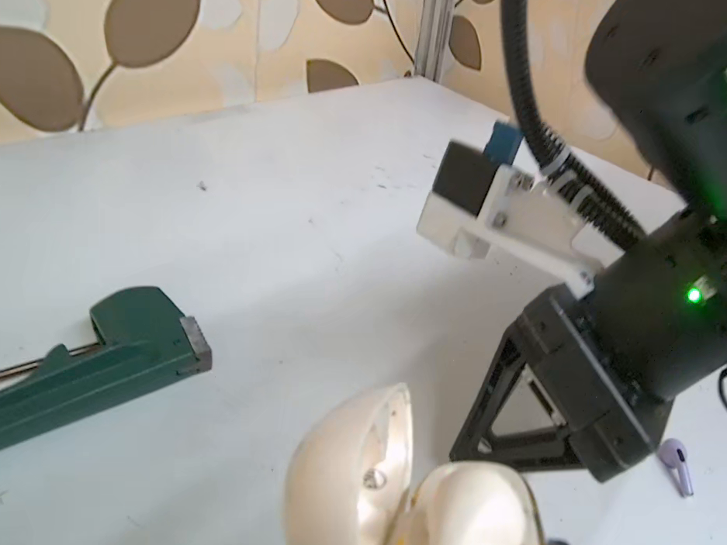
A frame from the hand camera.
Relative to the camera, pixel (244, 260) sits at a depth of 395 mm.
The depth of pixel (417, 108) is 698 mm.
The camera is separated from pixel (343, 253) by 414 mm.
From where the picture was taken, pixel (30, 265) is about 371 mm away.
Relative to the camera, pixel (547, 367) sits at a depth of 191 mm.
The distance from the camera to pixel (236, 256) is 396 mm.
